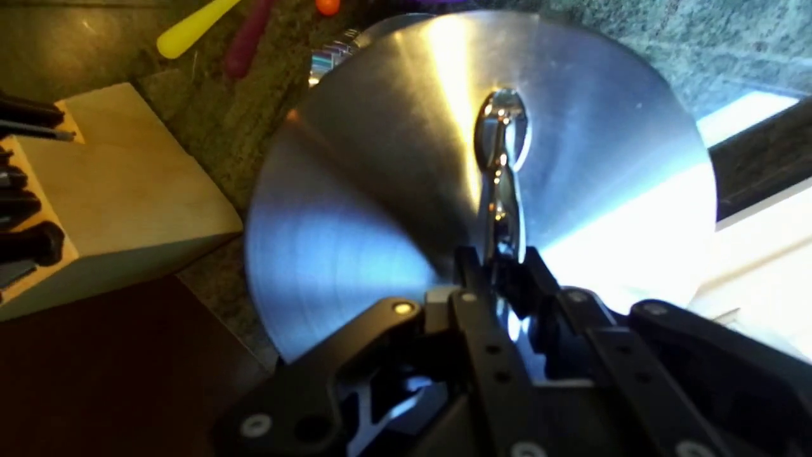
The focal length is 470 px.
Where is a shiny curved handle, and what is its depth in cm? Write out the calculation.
Pixel: (503, 127)
Opposite edges: (502, 89), (502, 260)
Span in pixels = 260 - 89 = 171 px
Actual span ≈ 6.0 cm
Distance from the camera = focal length * actual span / span in pixels = 470 * 6.0 / 171 = 16.5 cm
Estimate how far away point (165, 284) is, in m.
0.528
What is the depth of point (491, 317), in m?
0.114
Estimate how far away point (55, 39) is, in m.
0.436
